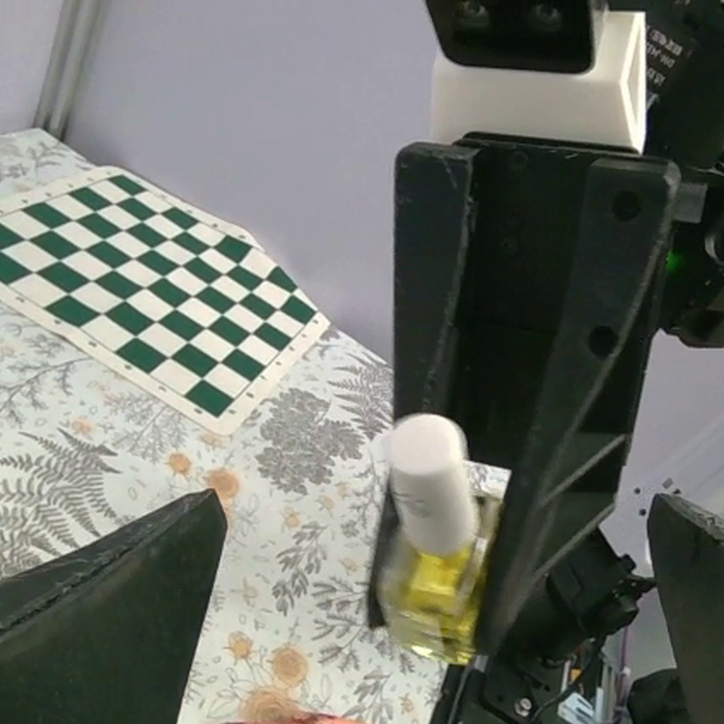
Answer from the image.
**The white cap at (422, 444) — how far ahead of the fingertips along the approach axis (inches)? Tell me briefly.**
Roughly 0.2 inches ahead of the tips.

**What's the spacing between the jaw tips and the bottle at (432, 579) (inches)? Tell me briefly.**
Estimated at 0.8 inches.

